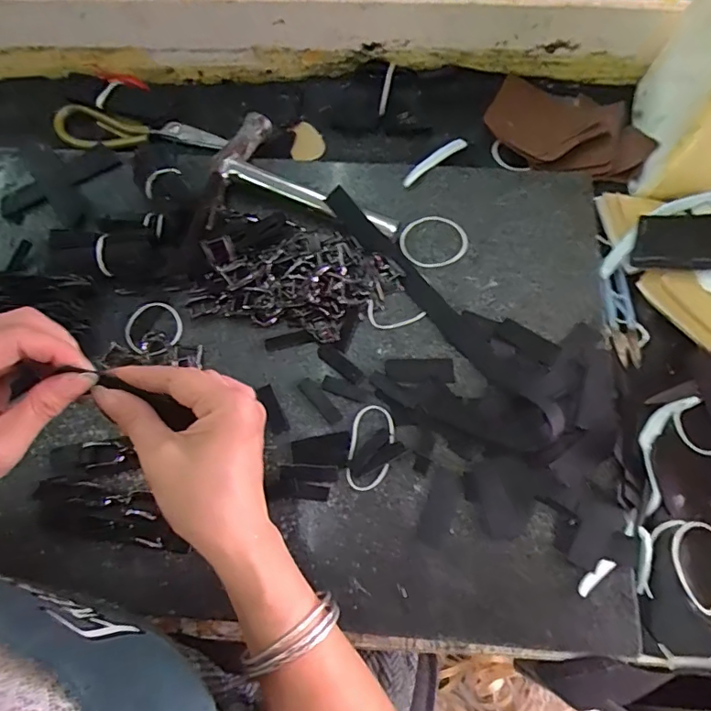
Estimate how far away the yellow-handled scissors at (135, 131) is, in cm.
57.3
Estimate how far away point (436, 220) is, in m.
0.465
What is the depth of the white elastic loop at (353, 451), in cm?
40.4
